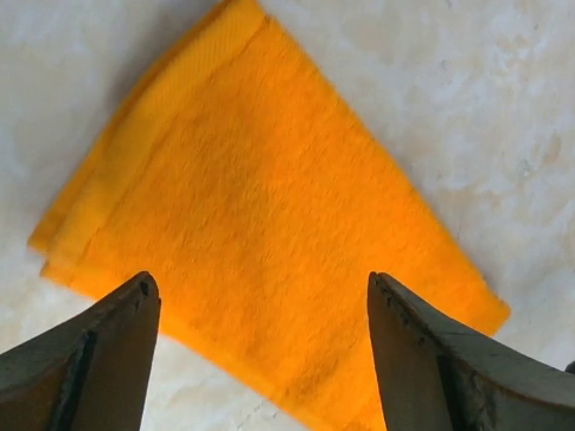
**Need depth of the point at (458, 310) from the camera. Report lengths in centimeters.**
It's about 29.1 cm away.

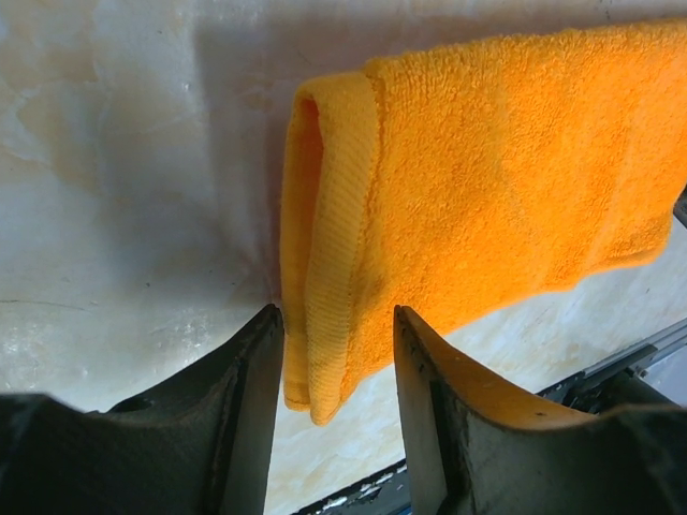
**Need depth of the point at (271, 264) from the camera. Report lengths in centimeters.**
It's about 14.4 cm away.

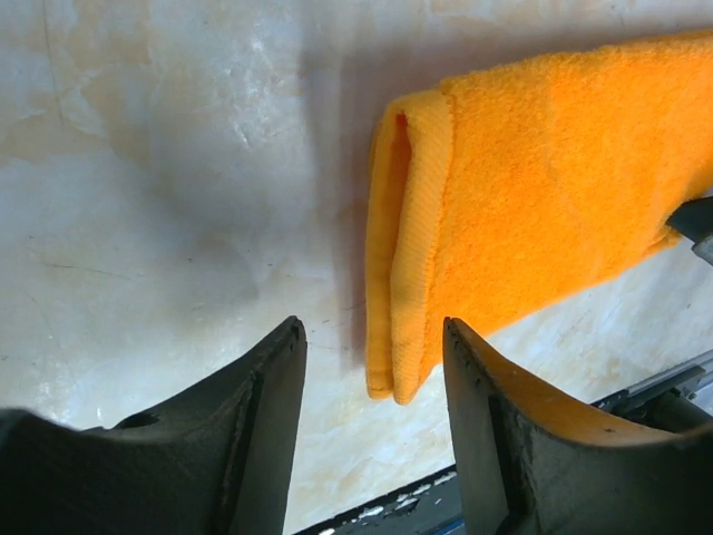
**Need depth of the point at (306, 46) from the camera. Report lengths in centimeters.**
It's about 12.7 cm away.

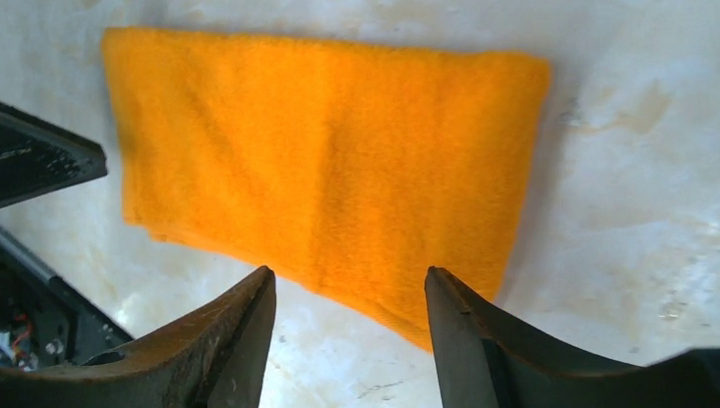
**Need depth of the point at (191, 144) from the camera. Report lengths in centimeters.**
It's about 25.4 cm away.

